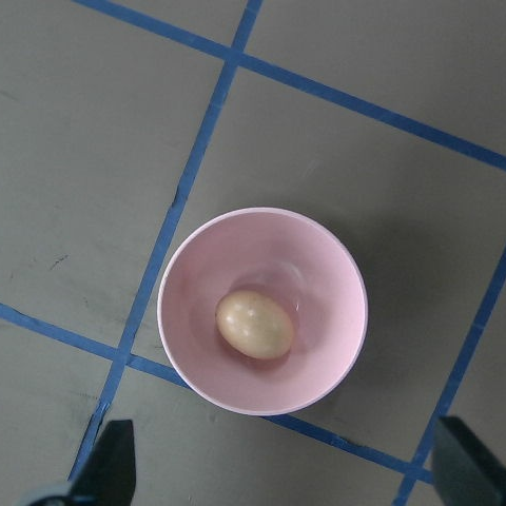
Do you know how far the fingertips are from the egg (millimetres)?
about 173 mm

distance gripper fingertips→the pink bowl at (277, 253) (millimetres)?
about 201 mm

